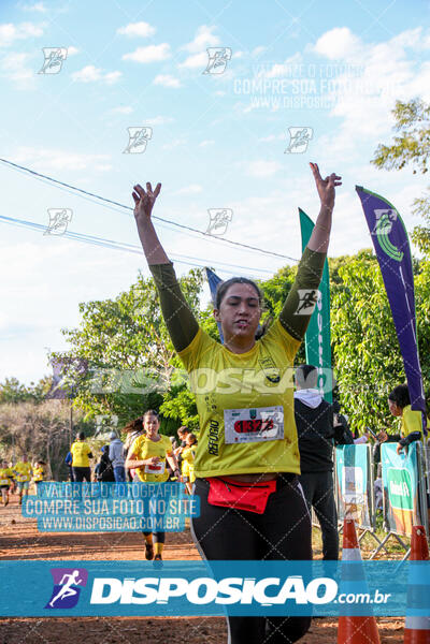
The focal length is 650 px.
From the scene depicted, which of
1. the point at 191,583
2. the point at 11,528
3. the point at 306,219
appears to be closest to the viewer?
the point at 191,583

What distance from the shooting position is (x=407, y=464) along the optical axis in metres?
6.35

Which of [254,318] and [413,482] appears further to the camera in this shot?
[413,482]

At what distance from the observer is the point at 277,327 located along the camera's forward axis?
2.84m

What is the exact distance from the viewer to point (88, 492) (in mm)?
16391

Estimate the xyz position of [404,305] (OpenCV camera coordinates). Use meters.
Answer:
(2.05, -0.18, 7.00)

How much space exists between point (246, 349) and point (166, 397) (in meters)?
26.9

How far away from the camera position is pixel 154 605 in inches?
220

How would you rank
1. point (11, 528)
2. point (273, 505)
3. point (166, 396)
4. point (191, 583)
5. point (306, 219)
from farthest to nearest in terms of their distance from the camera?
point (166, 396) > point (11, 528) > point (306, 219) > point (191, 583) > point (273, 505)

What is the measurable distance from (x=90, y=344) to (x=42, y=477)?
18000 mm

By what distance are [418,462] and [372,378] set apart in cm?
728

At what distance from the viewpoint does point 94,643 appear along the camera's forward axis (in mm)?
4371

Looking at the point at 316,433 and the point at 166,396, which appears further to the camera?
the point at 166,396

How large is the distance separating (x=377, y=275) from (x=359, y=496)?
6602 mm

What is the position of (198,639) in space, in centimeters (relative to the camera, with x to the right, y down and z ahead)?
(-11, 215, 439)

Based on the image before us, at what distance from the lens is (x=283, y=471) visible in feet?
8.28

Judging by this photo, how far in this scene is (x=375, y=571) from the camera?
6.70 meters

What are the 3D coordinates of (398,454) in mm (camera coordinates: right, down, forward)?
(1817, 1316, 6422)

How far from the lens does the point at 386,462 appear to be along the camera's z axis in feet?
23.0

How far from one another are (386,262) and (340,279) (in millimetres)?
21367

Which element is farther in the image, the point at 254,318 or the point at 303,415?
the point at 303,415

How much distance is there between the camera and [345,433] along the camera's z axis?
19.8 ft

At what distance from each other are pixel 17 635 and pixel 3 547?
590cm
